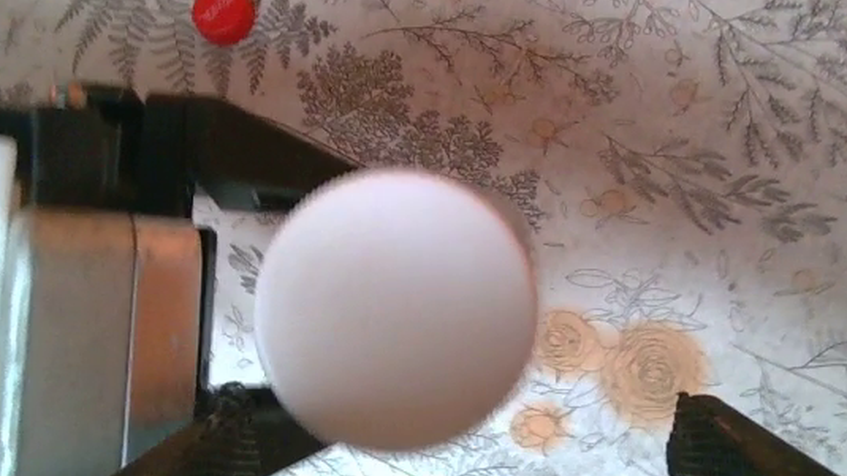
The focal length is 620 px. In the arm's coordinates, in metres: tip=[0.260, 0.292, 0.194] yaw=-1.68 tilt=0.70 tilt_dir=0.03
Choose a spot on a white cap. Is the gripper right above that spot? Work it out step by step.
White cap: at (396, 298)
Spot straight below the gripper: (463, 430)
Gap right in the image: about -0.006 m
Gap up in the image: about 0.018 m
Image right, in the arm's axes = (cos(yaw), sin(yaw)) = (cos(-1.68), sin(-1.68)) = (-0.109, -0.994)
Image up, in the arm's axes = (-sin(yaw), cos(yaw)) = (0.994, -0.109)
Move = gap right * image right + gap up * image up = -0.006 * (-0.109, -0.994) + 0.018 * (0.994, -0.109) = (0.019, 0.004) m
Goal = tip + move = (0.260, 0.292) + (0.019, 0.004) = (0.279, 0.296) m
Distance to move = sqrt(0.019^2 + 0.004^2) = 0.019 m
Lined up (within 0.02 m)? 0.019 < 0.02, so yes
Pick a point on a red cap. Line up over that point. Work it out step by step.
Red cap: at (224, 8)
Spot straight below the gripper: (463, 430)
Gap right in the image: about -0.138 m
Gap up in the image: about 0.186 m
Image right, in the arm's axes = (cos(yaw), sin(yaw)) = (cos(-1.68), sin(-1.68)) = (-0.109, -0.994)
Image up, in the arm's axes = (-sin(yaw), cos(yaw)) = (0.994, -0.109)
Move = gap right * image right + gap up * image up = -0.138 * (-0.109, -0.994) + 0.186 * (0.994, -0.109) = (0.200, 0.117) m
Goal = tip + move = (0.260, 0.292) + (0.200, 0.117) = (0.460, 0.409) m
Distance to move = sqrt(0.200^2 + 0.117^2) = 0.232 m
Lined up to begin with (within 0.02 m)? 0.232 >= 0.02, so no
